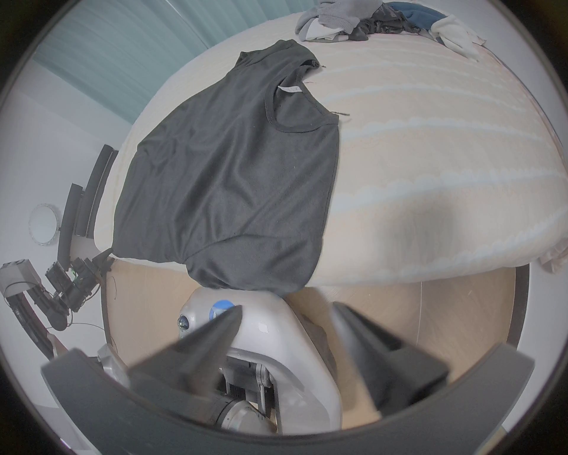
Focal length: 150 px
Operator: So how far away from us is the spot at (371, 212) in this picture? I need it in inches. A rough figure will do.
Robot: 5 in
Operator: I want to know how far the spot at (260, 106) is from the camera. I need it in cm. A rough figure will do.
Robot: 19 cm
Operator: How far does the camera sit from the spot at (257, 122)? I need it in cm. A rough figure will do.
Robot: 18 cm
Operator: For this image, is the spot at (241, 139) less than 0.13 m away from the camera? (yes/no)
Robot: no
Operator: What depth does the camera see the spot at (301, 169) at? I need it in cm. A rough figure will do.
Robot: 15 cm
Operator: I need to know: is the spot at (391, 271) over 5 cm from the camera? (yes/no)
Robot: yes
